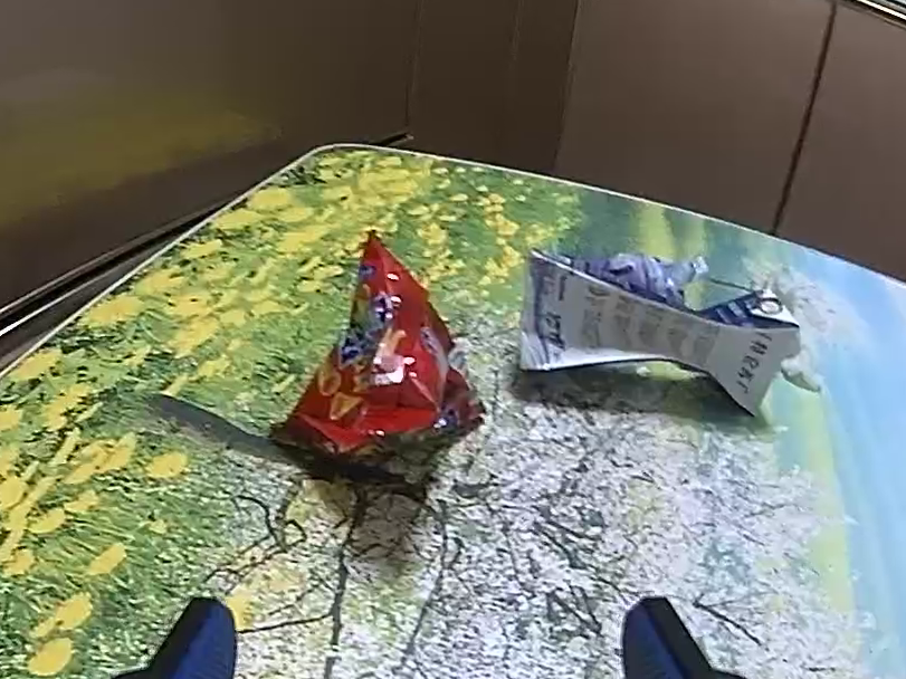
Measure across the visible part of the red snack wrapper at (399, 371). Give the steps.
Real size ≈ 6.3 cm
Endpoints: (338, 342), (480, 410)
Size in pixels = sqrt((480 - 338)^2 + (410 - 342)^2) = 157 px
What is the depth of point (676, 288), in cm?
35.2
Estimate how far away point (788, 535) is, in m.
0.247
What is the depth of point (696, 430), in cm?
29.5
